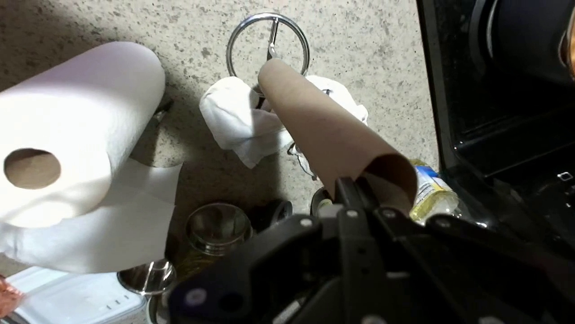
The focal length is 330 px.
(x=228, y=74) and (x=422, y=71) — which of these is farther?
(x=422, y=71)

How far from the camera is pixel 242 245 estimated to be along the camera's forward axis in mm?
108

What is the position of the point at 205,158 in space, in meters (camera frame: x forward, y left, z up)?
(0.600, 0.153, 0.008)

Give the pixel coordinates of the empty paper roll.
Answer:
[321,119]

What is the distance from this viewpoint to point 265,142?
0.570m

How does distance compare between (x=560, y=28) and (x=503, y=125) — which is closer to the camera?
(x=560, y=28)

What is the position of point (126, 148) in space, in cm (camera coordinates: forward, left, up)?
(33.3, 16.5, 1.4)

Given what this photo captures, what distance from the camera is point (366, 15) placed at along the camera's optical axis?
1.726 ft

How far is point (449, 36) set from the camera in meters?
0.520

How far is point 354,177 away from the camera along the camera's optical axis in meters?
0.164

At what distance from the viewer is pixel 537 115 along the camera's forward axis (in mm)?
592

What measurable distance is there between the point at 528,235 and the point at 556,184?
85 mm

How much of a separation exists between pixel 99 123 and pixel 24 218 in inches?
4.43

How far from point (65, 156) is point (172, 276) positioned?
43.1 centimetres

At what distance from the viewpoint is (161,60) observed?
51.1cm

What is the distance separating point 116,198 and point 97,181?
0.192 meters

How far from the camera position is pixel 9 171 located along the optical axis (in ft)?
0.912

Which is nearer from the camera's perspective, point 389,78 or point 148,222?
point 148,222
